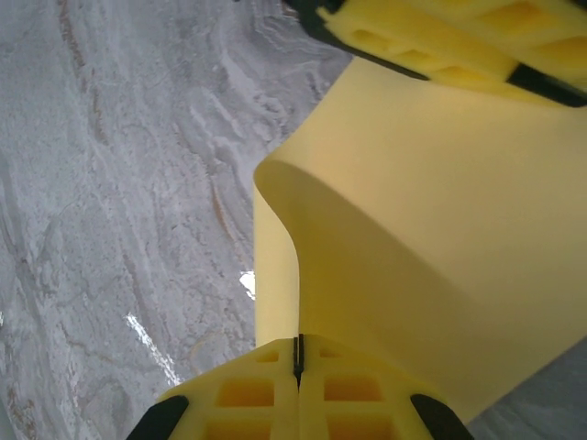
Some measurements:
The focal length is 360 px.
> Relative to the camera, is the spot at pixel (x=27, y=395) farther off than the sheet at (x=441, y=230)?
yes
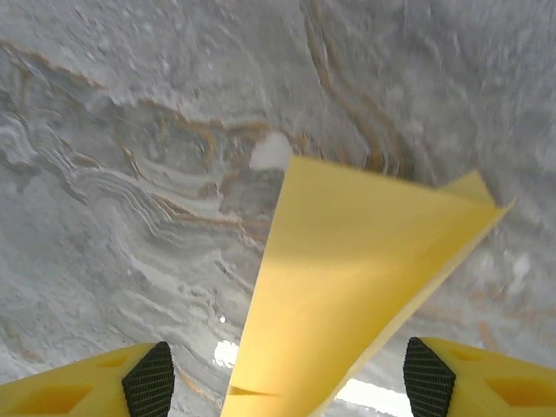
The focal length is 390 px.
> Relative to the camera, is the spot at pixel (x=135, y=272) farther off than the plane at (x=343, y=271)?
yes
